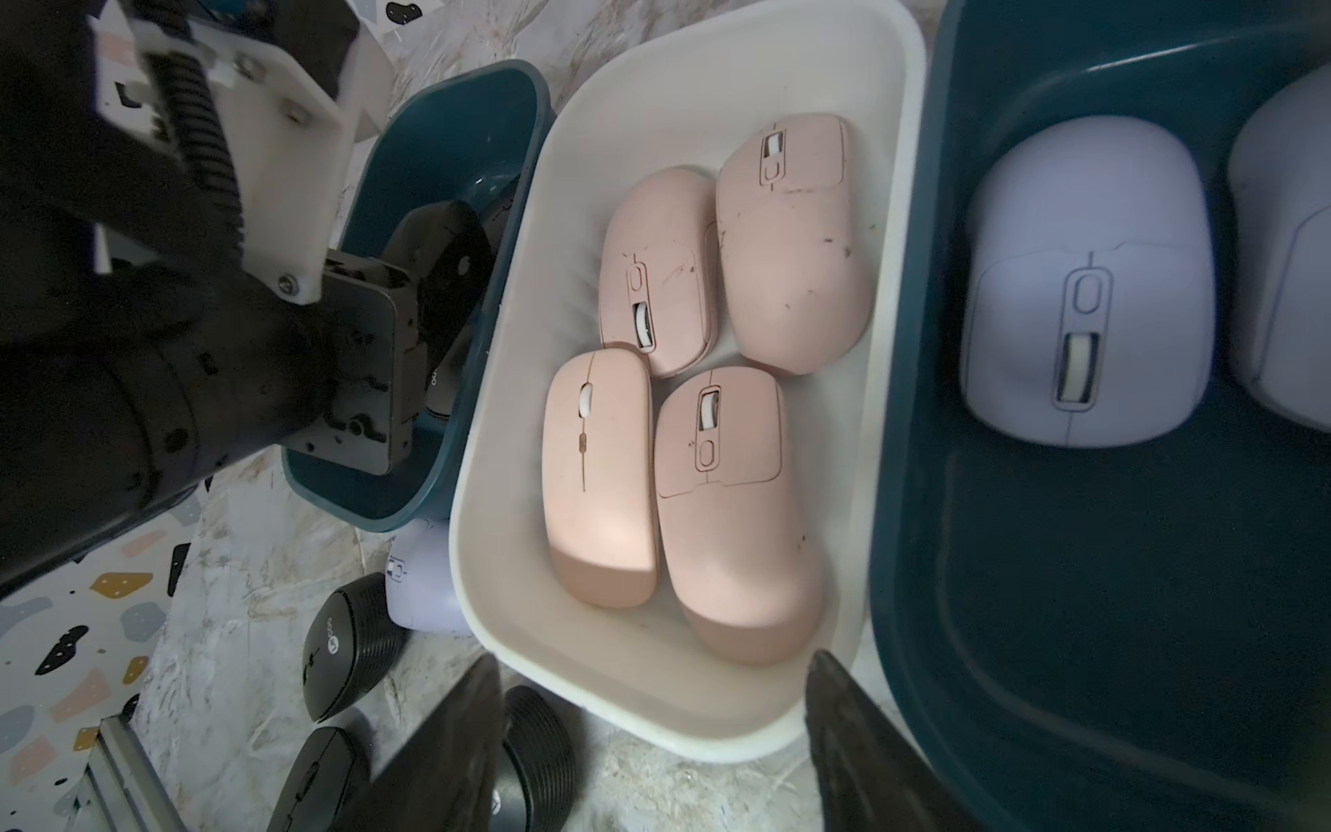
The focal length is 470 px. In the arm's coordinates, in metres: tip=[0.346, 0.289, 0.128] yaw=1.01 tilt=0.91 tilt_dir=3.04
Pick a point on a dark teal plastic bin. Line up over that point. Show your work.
Dark teal plastic bin: pixel (1102, 593)
Spot straight below the gripper: (776, 638)
Offset right in the image: about 0.096 m
Offset up in the image: about 0.015 m
Image right, in the arm's axes = (cos(yaw), sin(yaw)) = (cos(1.01), sin(1.01)) = (0.532, 0.847)
Image up, in the arm's axes = (-sin(yaw), cos(yaw)) = (-0.847, 0.532)
Move = offset right * image right + offset up * image up = 0.096 * (0.532, 0.847) + 0.015 * (-0.847, 0.532) = (0.038, 0.089) m
Goal = tip + move = (0.346, 0.289) + (0.038, 0.089) = (0.384, 0.378) m
Distance to move = sqrt(0.038^2 + 0.089^2) = 0.097 m
Lined up already (within 0.02 m)? 0.097 >= 0.02, so no
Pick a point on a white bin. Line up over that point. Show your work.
White bin: pixel (672, 105)
Spot straight below the gripper: (776, 638)
Offset right in the image: about -0.025 m
Offset up in the image: about 0.218 m
Image right, in the arm's axes = (cos(yaw), sin(yaw)) = (cos(1.01), sin(1.01)) = (0.532, 0.847)
Image up, in the arm's axes = (-sin(yaw), cos(yaw)) = (-0.847, 0.532)
Move = offset right * image right + offset up * image up = -0.025 * (0.532, 0.847) + 0.218 * (-0.847, 0.532) = (-0.198, 0.095) m
Goal = tip + move = (0.346, 0.289) + (-0.198, 0.095) = (0.148, 0.384) m
Distance to move = sqrt((-0.198)^2 + 0.095^2) = 0.220 m
Lined up already (within 0.02 m)? 0.220 >= 0.02, so no
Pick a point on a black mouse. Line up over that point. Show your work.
Black mouse: pixel (330, 769)
Spot straight below the gripper: (776, 638)
Offset right in the image: about -0.269 m
Offset up in the image: about -0.081 m
Image right, in the arm's axes = (cos(yaw), sin(yaw)) = (cos(1.01), sin(1.01)) = (0.532, 0.847)
Image up, in the arm's axes = (-sin(yaw), cos(yaw)) = (-0.847, 0.532)
Move = offset right * image right + offset up * image up = -0.269 * (0.532, 0.847) + (-0.081) * (-0.847, 0.532) = (-0.075, -0.271) m
Goal = tip + move = (0.346, 0.289) + (-0.075, -0.271) = (0.271, 0.018) m
Distance to move = sqrt((-0.075)^2 + (-0.271)^2) = 0.281 m
Lined up already (within 0.02 m)? 0.281 >= 0.02, so no
